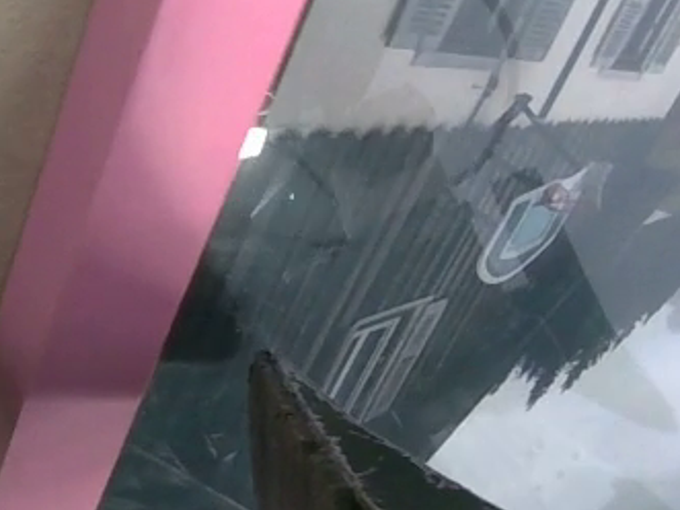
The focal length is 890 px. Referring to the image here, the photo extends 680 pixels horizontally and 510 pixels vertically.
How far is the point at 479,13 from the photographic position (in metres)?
0.142

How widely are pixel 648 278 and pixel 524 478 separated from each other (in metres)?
0.060

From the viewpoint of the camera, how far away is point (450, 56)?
0.472 ft

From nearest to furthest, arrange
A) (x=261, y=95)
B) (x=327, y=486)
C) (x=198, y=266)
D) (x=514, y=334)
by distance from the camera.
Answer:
(x=327, y=486), (x=261, y=95), (x=198, y=266), (x=514, y=334)

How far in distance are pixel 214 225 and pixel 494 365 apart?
0.279 ft

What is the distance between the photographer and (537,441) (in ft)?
0.746

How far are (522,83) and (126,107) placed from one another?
0.073m

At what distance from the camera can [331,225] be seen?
5.94 inches

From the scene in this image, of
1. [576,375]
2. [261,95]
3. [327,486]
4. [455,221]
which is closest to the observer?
[327,486]

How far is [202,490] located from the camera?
17.3cm

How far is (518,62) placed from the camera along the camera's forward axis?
0.152 meters

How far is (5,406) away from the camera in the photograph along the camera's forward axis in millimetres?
132

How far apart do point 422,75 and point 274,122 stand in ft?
0.084

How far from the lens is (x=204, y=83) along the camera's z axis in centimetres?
11.4

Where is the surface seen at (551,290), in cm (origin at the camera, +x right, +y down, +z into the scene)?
(4.2, 0.7, 19.5)

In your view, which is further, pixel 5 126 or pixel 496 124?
pixel 496 124

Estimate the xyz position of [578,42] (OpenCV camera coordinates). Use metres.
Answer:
(0.039, -0.036, 0.157)

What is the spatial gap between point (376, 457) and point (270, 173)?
53 mm

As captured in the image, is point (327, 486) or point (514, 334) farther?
point (514, 334)

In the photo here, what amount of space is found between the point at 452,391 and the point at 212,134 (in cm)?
10.0

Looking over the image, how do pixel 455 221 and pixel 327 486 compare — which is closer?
pixel 327 486

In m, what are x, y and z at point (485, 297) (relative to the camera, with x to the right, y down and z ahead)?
(0.028, 0.008, 0.185)

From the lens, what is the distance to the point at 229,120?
11.9 centimetres
